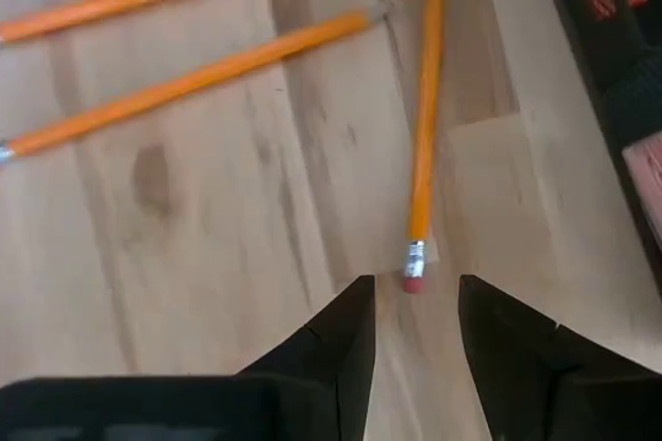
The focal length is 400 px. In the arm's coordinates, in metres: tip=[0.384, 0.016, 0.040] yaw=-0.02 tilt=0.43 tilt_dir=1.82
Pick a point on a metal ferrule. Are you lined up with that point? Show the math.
Metal ferrule: pixel (417, 251)
Going straight down, the gripper lands at: (427, 275)
Offset right in the image ≈ -0.004 m
Offset up in the image ≈ 0.009 m
Image right, in the arm's axes = (cos(yaw), sin(yaw)) = (cos(-0.02), sin(-0.02)) = (1.000, -0.020)
Image up, in the arm's axes = (-sin(yaw), cos(yaw)) = (0.020, 1.000)
Move = offset right × image right + offset up × image up = -0.004 × (1.000, -0.020) + 0.009 × (0.020, 1.000) = (-0.004, 0.009) m
Target = tip + move = (0.384, 0.016) + (-0.004, 0.009) = (0.380, 0.025) m
Length of the move = √((-0.004)² + 0.009²) = 0.010 m
Lined up (within 0.02 m)? 0.010 < 0.02, so yes
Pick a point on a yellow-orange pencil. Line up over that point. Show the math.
Yellow-orange pencil: pixel (433, 36)
Going straight down, the gripper lands at: (427, 275)
Offset right in the image ≈ 0.002 m
Offset up in the image ≈ 0.092 m
Image right, in the arm's axes = (cos(yaw), sin(yaw)) = (cos(-0.02), sin(-0.02)) = (1.000, -0.020)
Image up, in the arm's axes = (-sin(yaw), cos(yaw)) = (0.020, 1.000)
Move = offset right × image right + offset up × image up = 0.002 × (1.000, -0.020) + 0.092 × (0.020, 1.000) = (0.004, 0.092) m
Target = tip + move = (0.384, 0.016) + (0.004, 0.092) = (0.388, 0.108) m
Length of the move = √(0.004² + 0.092²) = 0.092 m
Lined up already (within 0.02 m)? 0.092 ≥ 0.02, so no
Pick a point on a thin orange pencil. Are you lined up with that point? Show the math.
Thin orange pencil: pixel (22, 26)
Going straight down, the gripper lands at: (427, 275)
Offset right in the image ≈ -0.169 m
Offset up in the image ≈ 0.103 m
Image right, in the arm's axes = (cos(yaw), sin(yaw)) = (cos(-0.02), sin(-0.02)) = (1.000, -0.020)
Image up, in the arm's axes = (-sin(yaw), cos(yaw)) = (0.020, 1.000)
Move = offset right × image right + offset up × image up = -0.169 × (1.000, -0.020) + 0.103 × (0.020, 1.000) = (-0.167, 0.106) m
Target = tip + move = (0.384, 0.016) + (-0.167, 0.106) = (0.217, 0.122) m
Length of the move = √((-0.167)² + 0.106²) = 0.198 m
Lined up (within 0.02 m)? 0.198 ≥ 0.02, so no
